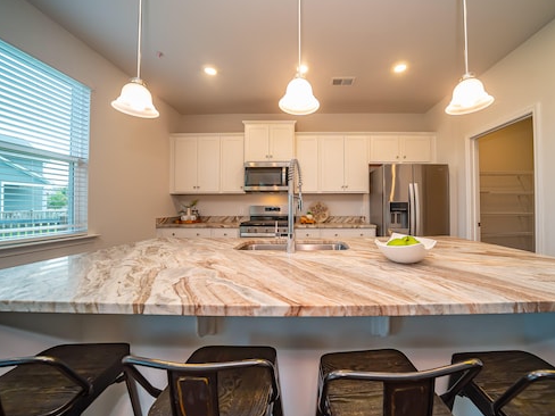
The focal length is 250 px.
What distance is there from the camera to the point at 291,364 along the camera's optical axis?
3.37ft

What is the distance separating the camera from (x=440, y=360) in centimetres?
94

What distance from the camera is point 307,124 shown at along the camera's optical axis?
3898mm

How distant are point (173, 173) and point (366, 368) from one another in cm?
373

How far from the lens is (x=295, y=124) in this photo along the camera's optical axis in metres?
3.64

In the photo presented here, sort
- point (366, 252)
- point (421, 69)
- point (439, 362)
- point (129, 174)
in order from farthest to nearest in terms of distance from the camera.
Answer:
point (129, 174) → point (421, 69) → point (366, 252) → point (439, 362)

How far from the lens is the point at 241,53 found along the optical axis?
2.48 metres

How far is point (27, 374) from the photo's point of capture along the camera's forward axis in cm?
91

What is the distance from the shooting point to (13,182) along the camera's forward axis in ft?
6.76

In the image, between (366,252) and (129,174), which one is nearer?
(366,252)

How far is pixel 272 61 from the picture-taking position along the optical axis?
257 cm

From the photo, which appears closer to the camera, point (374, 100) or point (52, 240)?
point (52, 240)

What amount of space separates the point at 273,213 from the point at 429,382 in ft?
11.3

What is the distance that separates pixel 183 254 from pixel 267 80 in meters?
2.36

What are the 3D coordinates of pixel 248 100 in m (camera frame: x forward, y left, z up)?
(3.51, 0.36, 1.50)

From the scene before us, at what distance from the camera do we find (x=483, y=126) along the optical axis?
2434 millimetres

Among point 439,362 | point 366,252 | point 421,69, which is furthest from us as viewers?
point 421,69

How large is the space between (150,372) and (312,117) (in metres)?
3.65

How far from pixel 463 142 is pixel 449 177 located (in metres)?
0.48

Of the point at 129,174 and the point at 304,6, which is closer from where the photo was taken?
the point at 304,6

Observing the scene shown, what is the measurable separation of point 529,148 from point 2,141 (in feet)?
19.2

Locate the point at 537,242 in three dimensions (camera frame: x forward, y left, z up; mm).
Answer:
(1909, -2337, -309)

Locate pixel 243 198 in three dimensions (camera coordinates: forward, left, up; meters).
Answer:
(4.05, 0.48, 0.16)
